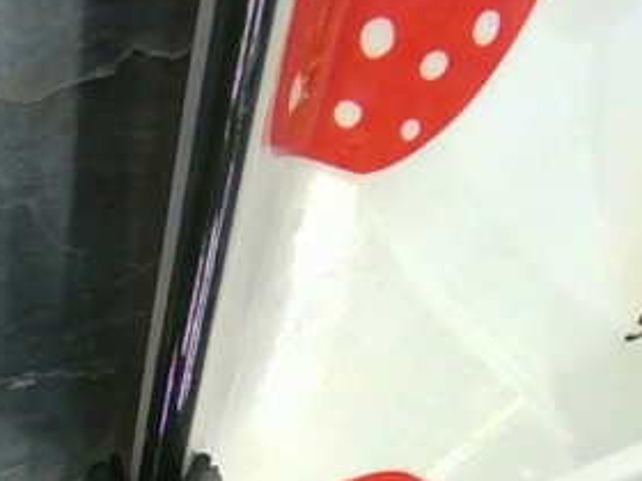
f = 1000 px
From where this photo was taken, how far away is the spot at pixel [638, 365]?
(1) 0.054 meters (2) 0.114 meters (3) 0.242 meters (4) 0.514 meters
(3) 0.242 meters
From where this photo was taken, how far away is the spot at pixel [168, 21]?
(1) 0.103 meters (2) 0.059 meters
(1) 0.103 meters
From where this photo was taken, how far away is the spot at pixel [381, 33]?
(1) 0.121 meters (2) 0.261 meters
(1) 0.121 meters
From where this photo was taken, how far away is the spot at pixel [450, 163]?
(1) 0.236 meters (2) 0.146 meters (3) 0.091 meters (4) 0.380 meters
(2) 0.146 meters
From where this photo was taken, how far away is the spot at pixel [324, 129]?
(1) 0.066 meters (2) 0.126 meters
(2) 0.126 meters
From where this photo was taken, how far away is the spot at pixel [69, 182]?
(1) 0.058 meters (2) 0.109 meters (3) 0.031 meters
(2) 0.109 meters
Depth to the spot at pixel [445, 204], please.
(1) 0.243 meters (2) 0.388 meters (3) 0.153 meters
(3) 0.153 meters
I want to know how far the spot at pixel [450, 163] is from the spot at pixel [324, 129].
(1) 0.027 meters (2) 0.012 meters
(1) 0.027 meters
